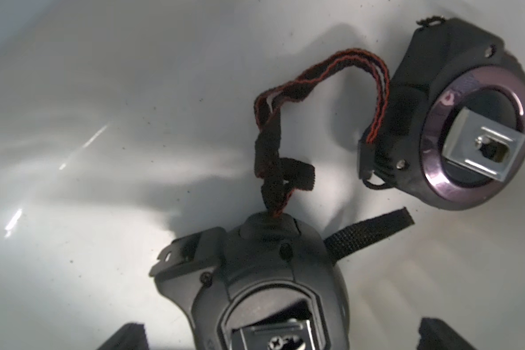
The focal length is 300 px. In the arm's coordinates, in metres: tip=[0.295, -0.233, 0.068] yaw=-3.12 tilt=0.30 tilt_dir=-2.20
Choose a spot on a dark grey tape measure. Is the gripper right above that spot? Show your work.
Dark grey tape measure: at (270, 308)
Spot straight below the gripper: (274, 296)
Error right in the image ≈ -0.001 m
Error up in the image ≈ -0.004 m
Image right, in the arm's axes = (cos(yaw), sin(yaw)) = (cos(-3.12), sin(-3.12)) = (-1.000, -0.022)
Image up, in the arm's axes = (-sin(yaw), cos(yaw)) = (0.022, -1.000)
Move = error right * image right + error up * image up = -0.001 * (-1.000, -0.022) + (-0.004) * (0.022, -1.000) = (0.001, 0.004) m
New position = tip + move = (0.295, -0.233) + (0.001, 0.004) = (0.296, -0.229) m
Distance to move = sqrt(0.001^2 + 0.004^2) = 0.004 m
Lined up (within 0.02 m)? 0.004 < 0.02, so yes
